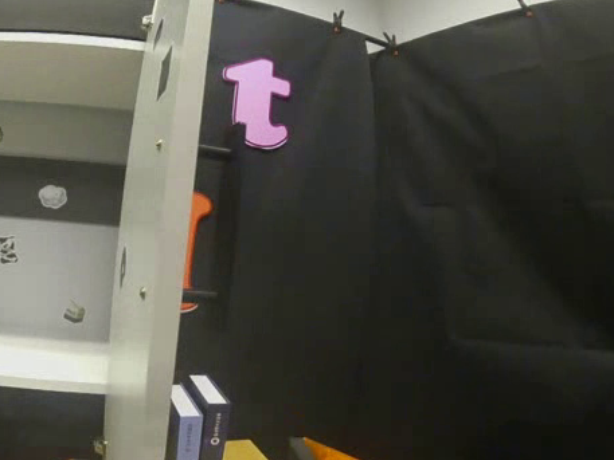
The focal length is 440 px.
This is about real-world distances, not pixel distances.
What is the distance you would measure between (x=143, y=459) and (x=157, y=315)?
102 mm

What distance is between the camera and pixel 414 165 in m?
1.16

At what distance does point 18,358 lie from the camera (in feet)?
1.39

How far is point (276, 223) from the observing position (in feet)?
3.56

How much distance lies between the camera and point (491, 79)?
1.02 metres

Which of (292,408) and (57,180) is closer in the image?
(57,180)

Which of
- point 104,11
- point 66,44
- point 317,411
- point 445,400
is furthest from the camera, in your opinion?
point 317,411

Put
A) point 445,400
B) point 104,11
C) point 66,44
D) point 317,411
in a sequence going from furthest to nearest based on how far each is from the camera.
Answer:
point 317,411
point 445,400
point 104,11
point 66,44

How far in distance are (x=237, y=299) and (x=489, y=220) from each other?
2.175 ft

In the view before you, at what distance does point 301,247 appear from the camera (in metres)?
1.11

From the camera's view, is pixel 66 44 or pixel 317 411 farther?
pixel 317 411

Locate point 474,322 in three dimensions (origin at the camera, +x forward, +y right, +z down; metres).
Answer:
(0.958, 0.416, 0.231)

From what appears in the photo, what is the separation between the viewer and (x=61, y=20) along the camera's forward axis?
1.942 ft

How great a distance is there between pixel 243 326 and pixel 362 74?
91.5cm

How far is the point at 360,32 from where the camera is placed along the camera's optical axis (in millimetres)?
1298

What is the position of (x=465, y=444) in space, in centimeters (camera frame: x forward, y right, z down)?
(87.7, 42.8, 55.2)

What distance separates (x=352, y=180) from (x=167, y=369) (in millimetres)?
1031

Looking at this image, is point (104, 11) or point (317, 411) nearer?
point (104, 11)

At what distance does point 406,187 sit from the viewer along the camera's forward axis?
1167 millimetres

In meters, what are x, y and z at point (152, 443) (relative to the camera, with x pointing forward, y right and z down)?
(0.206, -0.082, 0.140)

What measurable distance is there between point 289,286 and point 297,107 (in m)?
0.55

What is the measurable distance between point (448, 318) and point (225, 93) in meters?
0.84

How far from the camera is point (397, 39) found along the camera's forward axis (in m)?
1.35
